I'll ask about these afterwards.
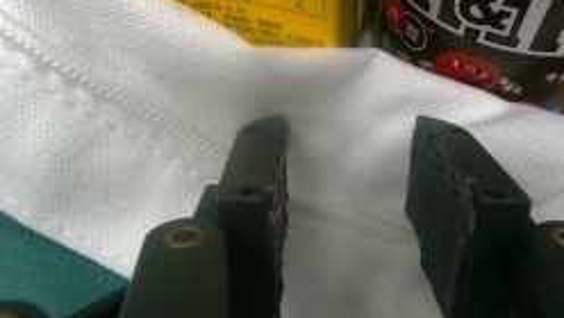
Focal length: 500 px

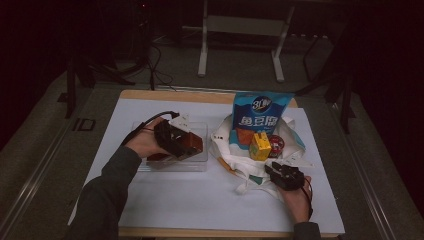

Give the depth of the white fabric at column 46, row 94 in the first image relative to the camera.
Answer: ~9.6 centimetres
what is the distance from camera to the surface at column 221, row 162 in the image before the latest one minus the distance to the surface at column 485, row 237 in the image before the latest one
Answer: ~3.8 centimetres
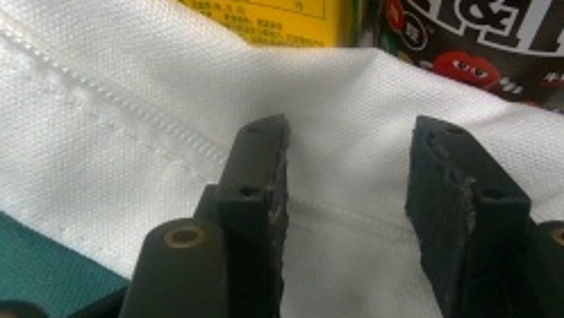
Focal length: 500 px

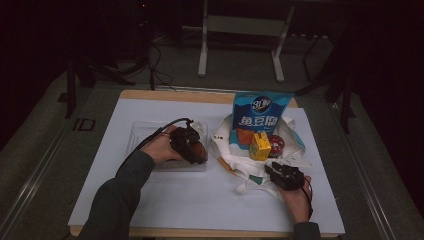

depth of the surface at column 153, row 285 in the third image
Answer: ~5.6 centimetres
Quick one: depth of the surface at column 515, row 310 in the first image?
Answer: ~6.6 centimetres
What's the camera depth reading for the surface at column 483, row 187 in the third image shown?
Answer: ~6.9 centimetres
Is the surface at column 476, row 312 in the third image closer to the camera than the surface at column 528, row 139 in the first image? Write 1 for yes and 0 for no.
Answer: 1
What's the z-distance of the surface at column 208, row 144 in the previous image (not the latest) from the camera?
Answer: ~10.5 centimetres
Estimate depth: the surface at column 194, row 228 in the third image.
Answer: ~6.6 centimetres
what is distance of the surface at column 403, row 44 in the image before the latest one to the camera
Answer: ~11.6 centimetres
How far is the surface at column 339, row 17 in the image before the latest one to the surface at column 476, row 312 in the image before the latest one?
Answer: ~6.5 centimetres
